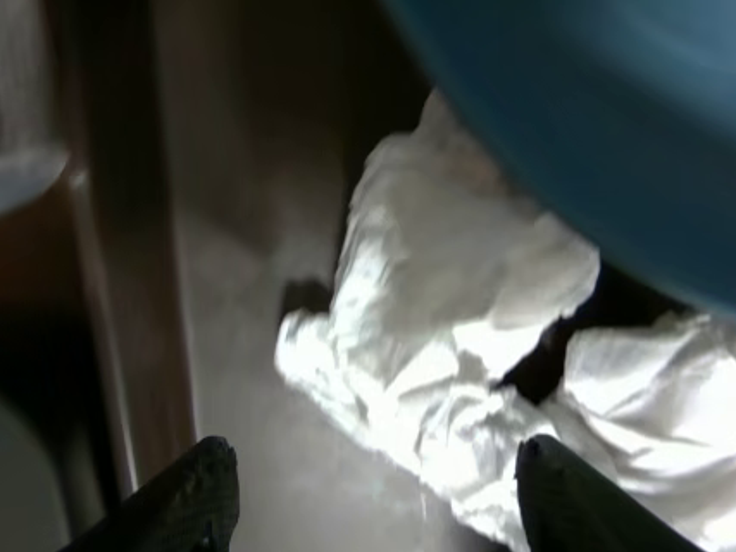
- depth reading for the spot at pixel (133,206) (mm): 123
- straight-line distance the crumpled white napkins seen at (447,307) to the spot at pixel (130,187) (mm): 73
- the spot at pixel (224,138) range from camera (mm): 123
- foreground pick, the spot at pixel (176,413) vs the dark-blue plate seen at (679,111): dark-blue plate seen at (679,111)
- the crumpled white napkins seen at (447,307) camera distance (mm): 110
